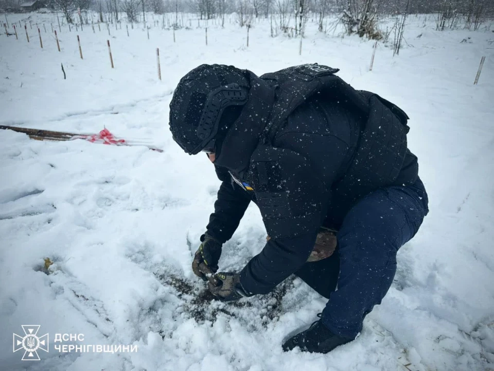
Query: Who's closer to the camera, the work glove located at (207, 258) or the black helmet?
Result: The black helmet
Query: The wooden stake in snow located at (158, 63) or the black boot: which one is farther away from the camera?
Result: The wooden stake in snow
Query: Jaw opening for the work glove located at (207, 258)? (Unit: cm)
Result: 10.5 cm
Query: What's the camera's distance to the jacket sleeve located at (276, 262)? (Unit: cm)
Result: 102.3 cm
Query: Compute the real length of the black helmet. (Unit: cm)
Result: 26.8 cm
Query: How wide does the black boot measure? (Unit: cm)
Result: 13.1 cm
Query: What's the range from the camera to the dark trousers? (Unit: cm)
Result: 100.3 cm
